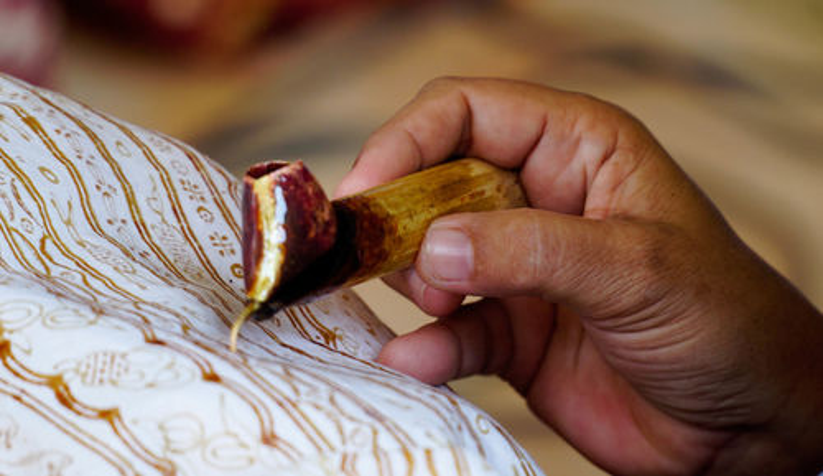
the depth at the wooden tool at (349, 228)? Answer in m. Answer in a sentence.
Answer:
The camera is separated from the wooden tool at (349, 228) by 0.348 m.
